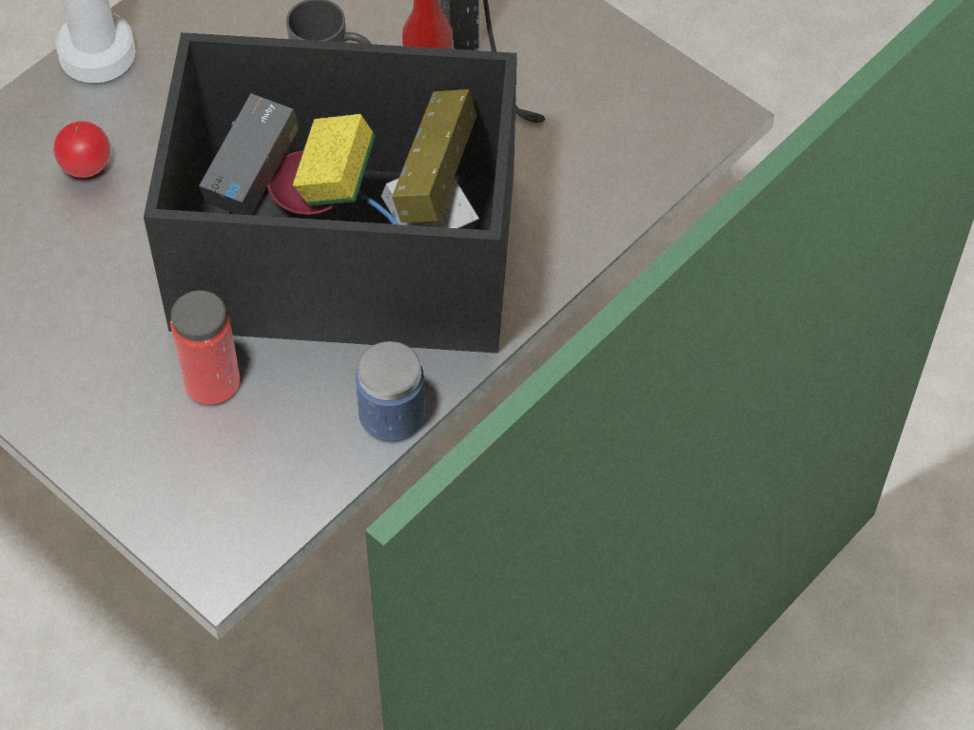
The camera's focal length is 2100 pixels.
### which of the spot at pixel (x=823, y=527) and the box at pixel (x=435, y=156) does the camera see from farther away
spot at pixel (x=823, y=527)

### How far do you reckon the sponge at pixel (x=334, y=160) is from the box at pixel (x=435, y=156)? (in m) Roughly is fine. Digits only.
0.1

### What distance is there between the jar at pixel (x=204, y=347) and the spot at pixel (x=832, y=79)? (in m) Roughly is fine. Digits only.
1.6

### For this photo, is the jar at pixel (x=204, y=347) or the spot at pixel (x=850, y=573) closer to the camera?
jar at pixel (x=204, y=347)

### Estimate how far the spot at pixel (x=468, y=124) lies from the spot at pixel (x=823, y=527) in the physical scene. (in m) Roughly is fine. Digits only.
0.8

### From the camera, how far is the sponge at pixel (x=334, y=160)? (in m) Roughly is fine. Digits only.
2.3

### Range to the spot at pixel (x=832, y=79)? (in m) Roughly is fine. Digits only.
3.5

